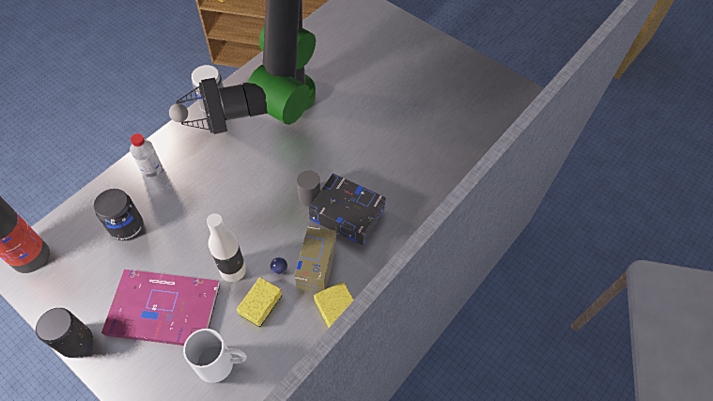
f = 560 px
How far away from the viewer does the ball at (x=278, y=265) sit?
1: 4.2ft
2: 2.1ft
3: 16.6ft
4: 8.3ft
=> 1
Report the depth value at the bottle at (x=145, y=156).
1: 10.4ft
2: 15.8ft
3: 6.8ft
4: 4.5ft
=> 4
Determine the distance from the spot at (x=441, y=289) to the ball at (x=278, y=265).
1: 2.5ft
2: 0.6ft
3: 1.2ft
=> 3
So how far is the bottle at (x=145, y=156) from the spot at (x=554, y=52)?
1: 9.7ft
2: 6.4ft
=> 2
Going by depth from the camera, is the spot at (x=441, y=289) the nearer one relative to the spot at (x=15, y=323)?
1: Yes
2: No
=> 1
What's the distance from my viewpoint to the spot at (x=261, y=37)?
1: 4.6ft
2: 7.8ft
=> 1
